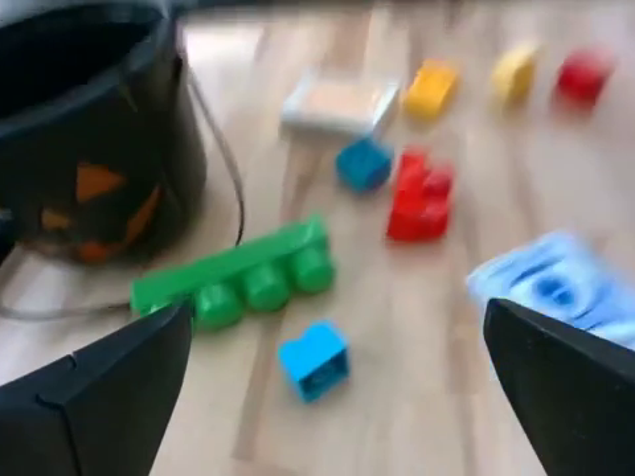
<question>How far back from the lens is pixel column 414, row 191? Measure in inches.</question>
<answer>11.3 inches</answer>
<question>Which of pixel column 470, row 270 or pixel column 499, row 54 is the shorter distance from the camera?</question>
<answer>pixel column 470, row 270</answer>
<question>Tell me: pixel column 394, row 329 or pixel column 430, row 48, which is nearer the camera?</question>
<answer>pixel column 394, row 329</answer>
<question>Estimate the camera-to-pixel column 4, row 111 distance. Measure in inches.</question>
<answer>12.2 inches</answer>
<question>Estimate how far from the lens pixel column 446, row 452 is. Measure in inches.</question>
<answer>8.4 inches</answer>
